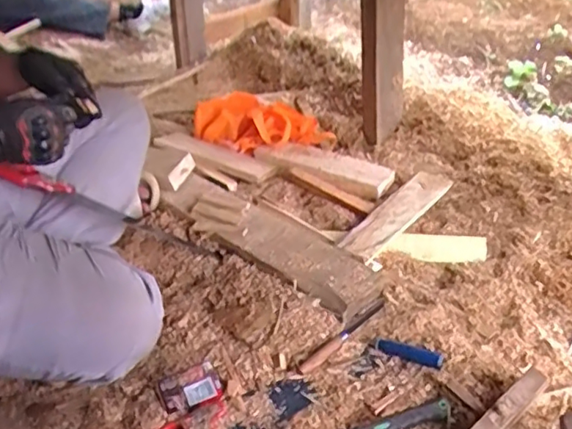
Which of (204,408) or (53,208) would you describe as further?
(53,208)

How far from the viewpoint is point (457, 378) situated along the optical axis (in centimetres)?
88.1

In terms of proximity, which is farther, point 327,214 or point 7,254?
point 327,214

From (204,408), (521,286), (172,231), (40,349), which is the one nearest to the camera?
(40,349)

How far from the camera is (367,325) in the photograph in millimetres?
994

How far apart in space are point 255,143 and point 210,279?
44.7 cm

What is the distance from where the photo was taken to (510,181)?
4.124ft

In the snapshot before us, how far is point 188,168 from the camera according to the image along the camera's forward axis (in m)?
1.275

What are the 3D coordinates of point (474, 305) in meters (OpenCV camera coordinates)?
(0.324, 0.157, 1.009)

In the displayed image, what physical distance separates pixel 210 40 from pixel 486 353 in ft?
4.266

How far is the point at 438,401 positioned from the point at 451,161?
0.653 m

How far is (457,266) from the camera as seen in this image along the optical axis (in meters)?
1.112

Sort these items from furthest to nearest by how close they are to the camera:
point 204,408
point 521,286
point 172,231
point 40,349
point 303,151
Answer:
point 303,151
point 172,231
point 521,286
point 204,408
point 40,349

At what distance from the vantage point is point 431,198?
1.272m

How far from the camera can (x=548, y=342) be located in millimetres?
922

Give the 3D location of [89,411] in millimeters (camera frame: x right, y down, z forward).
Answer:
(-300, 301, 899)

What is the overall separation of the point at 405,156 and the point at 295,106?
344 mm

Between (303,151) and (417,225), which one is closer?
(417,225)

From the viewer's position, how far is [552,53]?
8.623 feet

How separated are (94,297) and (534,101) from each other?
2.300m

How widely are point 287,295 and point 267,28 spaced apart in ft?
3.084

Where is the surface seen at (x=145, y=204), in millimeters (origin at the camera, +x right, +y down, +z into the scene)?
(-300, -21, 1257)

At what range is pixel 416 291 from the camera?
1.050 meters
